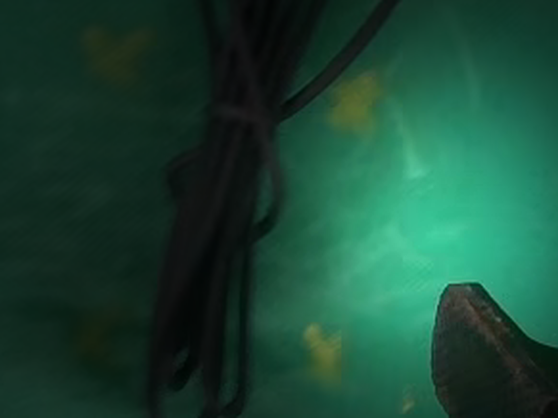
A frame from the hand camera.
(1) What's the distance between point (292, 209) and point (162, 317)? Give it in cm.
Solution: roughly 3.9 cm
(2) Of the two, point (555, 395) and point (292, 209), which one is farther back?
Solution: It would be point (292, 209).
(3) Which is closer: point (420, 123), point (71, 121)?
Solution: The nearer one is point (71, 121).
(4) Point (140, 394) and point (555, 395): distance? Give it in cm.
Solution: Roughly 9.1 cm in a straight line.
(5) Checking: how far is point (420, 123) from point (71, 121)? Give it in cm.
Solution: Estimated: 8.1 cm.
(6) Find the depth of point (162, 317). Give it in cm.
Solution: Approximately 17.4 cm.
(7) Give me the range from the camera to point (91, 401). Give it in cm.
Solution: 17.5 cm.
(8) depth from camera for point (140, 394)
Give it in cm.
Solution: Point (140, 394) sits about 18.0 cm away.
